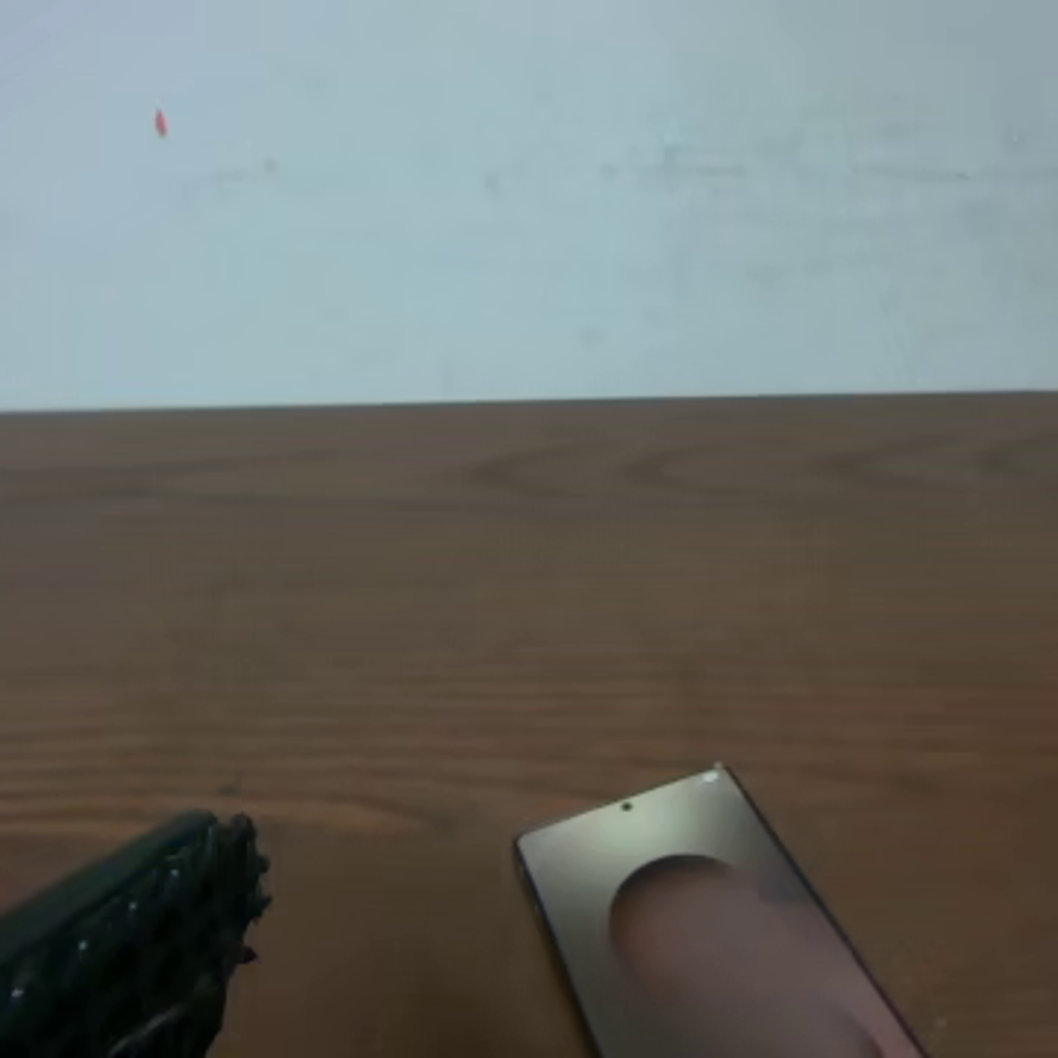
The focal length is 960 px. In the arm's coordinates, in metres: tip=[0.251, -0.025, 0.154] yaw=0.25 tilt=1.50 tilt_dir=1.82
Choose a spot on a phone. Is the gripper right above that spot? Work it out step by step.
Phone: pixel (712, 968)
Where the gripper would land: below the image
Error right in the image ≈ 0.017 m
Error up in the image ≈ 0.099 m
Image right, in the arm's axes = (cos(yaw), sin(yaw)) = (cos(0.25), sin(0.25)) = (0.969, 0.247)
Image up, in the arm's axes = (-sin(yaw), cos(yaw)) = (-0.247, 0.969)
Move = error right × image right + error up × image up = 0.017 × (0.969, 0.247) + 0.099 × (-0.247, 0.969) = (-0.008, 0.100) m
Goal = tip + move = (0.251, -0.025) + (-0.008, 0.100) = (0.243, 0.075) m
Length of the move = √((-0.008)² + 0.100²) = 0.100 m
Lined up (within 0.02 m)? 0.100 ≥ 0.02, so no
